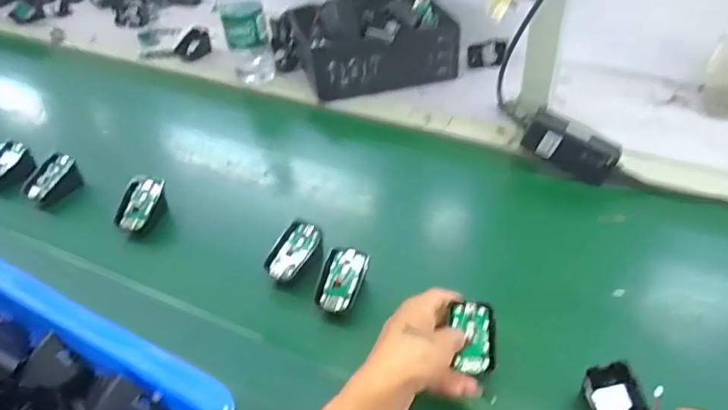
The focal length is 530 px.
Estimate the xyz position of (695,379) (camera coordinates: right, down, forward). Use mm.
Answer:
(590, 309, 883)

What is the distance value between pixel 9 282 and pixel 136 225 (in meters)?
0.235

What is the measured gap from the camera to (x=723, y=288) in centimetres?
85.1

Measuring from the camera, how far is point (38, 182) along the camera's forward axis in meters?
0.725

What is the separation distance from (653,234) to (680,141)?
219 millimetres

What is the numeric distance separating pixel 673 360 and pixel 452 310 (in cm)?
66.9

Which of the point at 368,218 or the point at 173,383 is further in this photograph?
the point at 368,218

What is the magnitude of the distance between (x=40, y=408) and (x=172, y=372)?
92 mm

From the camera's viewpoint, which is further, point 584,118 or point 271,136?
point 271,136

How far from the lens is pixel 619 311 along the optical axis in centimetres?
97.3

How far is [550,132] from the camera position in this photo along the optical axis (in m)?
0.650

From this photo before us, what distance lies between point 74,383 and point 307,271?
259mm

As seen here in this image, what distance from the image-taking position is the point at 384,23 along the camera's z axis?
0.900 metres

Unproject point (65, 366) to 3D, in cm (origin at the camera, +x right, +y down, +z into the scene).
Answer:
(-21.1, 11.6, 38.2)

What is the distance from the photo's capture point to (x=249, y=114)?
38.81 inches

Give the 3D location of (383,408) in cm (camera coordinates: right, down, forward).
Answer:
(1.3, 13.9, 35.0)

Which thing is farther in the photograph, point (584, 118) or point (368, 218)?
point (368, 218)

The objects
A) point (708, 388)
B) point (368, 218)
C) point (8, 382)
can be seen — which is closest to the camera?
point (8, 382)

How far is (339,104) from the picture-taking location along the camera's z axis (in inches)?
33.47

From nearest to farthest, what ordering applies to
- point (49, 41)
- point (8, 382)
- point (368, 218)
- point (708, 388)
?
1. point (8, 382)
2. point (708, 388)
3. point (49, 41)
4. point (368, 218)

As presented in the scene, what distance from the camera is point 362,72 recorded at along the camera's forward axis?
0.839 metres

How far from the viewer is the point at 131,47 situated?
1145 millimetres

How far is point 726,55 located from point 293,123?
0.699m
